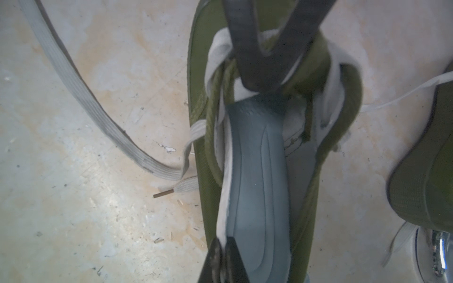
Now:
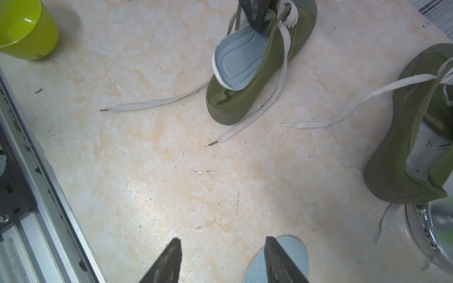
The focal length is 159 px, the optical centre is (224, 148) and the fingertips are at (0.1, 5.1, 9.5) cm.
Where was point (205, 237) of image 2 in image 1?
[168, 257]
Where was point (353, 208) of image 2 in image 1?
[368, 223]
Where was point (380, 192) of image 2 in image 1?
[407, 210]
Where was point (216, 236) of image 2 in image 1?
[185, 255]
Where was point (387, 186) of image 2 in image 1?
[426, 207]
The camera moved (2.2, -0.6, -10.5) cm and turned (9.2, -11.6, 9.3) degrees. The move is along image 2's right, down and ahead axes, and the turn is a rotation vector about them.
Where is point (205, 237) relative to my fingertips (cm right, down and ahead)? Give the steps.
In image 1: (168, 257)
Lens distortion: small
With the camera's turn undone = (168, 257) rotated by (-9.2, 11.6, -9.3) degrees = (219, 300)
Shift in y = 300 - 237 = 63 px
Pixels from centre = 300 - 148 = 152 px
Depth = (focal length * move down - pixels from centre * move ahead) / shift = (159 * (-0.6) - 152 * (-10.5)) / 63 = (-95.4 - (-1596)) / 63 = 1500.6 / 63 = 23.8 cm
Right of the camera ~ -2.7 cm
Down from the camera ~ 12.4 cm
From the fingertips = (right, down, depth) - fingertips = (-2.7, 12.4, 23.8) - (0.1, 5.1, 9.5) = (-2.8, 7.3, 14.3) cm
Between the fingers? no
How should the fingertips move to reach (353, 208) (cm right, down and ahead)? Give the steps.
In image 1: (368, 223)
Lens distortion: small
With the camera's turn undone = (368, 223) rotated by (-9.2, 11.6, -9.3) degrees = (481, 246)
Shift in x = 481 - 353 = 128 px
Pixels from centre = 481 - 224 = 257 px
Depth = (focal length * move right - pixels from centre * move ahead) / shift = (159 * 2.2 - 257 * (-10.5)) / 128 = (349.8 - (-2698.5)) / 128 = 3048.3 / 128 = 23.8 cm
Right of the camera ~ 19.4 cm
Down from the camera ~ 8.2 cm
From the fingertips = (right, down, depth) - fingertips = (19.4, 8.2, 23.8) - (0.1, 5.1, 9.5) = (19.3, 3.1, 14.3) cm
Between the fingers? no
